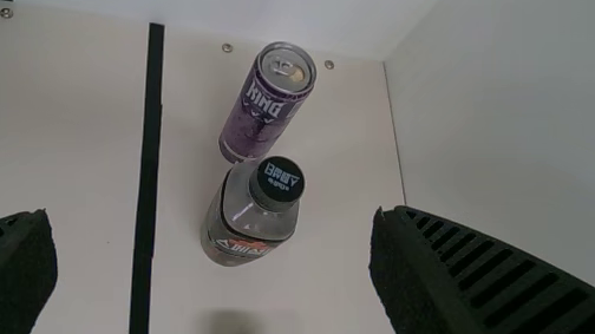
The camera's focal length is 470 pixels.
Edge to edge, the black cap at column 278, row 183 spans 3.8 cm.
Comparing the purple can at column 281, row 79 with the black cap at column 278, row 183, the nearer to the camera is the black cap.
